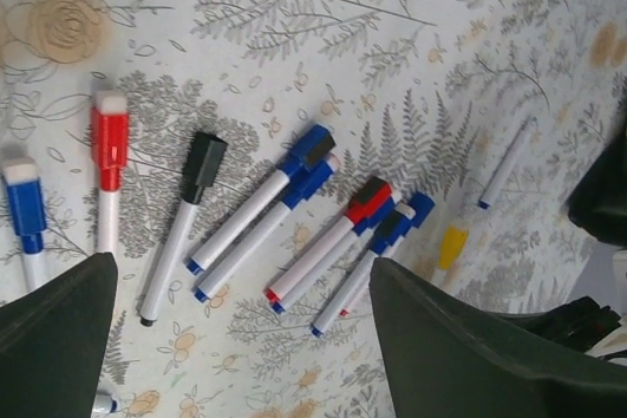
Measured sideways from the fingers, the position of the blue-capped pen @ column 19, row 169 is 0.087 m left.
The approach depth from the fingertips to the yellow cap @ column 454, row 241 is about 0.165 m.
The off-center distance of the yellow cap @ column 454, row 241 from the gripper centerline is 0.171 m right.
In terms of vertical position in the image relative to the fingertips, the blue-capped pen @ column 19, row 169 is further up.
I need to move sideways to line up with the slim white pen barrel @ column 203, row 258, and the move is 0.024 m left.
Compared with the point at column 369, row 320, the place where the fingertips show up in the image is higher.
